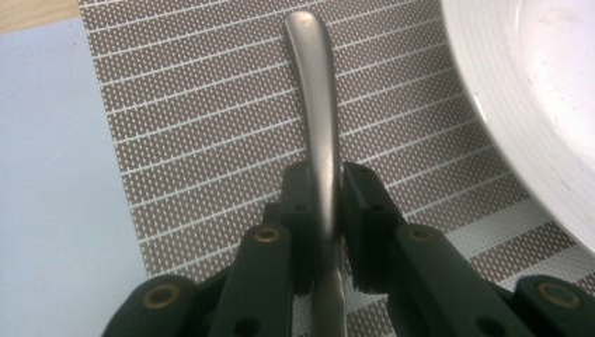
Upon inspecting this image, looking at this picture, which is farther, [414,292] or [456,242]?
[456,242]

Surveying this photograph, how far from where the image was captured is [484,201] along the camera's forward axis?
0.393 ft

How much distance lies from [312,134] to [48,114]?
0.100 metres

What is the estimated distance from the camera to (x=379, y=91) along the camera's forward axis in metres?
0.128

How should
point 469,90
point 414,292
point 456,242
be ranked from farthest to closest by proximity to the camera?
1. point 456,242
2. point 469,90
3. point 414,292

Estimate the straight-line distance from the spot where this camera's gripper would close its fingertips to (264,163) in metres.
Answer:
0.024

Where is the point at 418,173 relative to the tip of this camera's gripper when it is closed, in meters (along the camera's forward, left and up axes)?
(0.007, -0.038, 0.006)

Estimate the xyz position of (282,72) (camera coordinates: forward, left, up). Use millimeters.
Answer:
(126, 6, 40)

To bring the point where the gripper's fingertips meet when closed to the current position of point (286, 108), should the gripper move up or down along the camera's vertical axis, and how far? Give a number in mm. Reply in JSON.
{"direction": "up", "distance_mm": 32}

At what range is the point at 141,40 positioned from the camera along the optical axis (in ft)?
0.410

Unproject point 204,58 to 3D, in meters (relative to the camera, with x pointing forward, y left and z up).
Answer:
(0.125, 0.039, 0.046)

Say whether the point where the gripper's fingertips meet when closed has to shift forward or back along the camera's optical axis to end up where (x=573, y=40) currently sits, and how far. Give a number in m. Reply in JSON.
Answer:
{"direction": "forward", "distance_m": 0.021}

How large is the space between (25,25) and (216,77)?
0.079 m

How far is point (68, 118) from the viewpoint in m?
0.114

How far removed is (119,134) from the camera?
115mm

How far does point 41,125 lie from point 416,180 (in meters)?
0.144

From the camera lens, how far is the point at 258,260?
63 mm

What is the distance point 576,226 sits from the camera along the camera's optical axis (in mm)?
85

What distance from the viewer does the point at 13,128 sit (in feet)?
0.367

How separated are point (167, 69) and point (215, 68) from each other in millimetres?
19

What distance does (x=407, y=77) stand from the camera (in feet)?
0.429

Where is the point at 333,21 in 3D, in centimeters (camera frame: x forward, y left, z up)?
(13.5, -1.6, 6.5)

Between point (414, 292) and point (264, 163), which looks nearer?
point (414, 292)

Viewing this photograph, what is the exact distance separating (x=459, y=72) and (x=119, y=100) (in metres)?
0.122

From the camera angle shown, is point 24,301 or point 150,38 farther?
point 150,38

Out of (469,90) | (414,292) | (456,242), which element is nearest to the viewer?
(414,292)
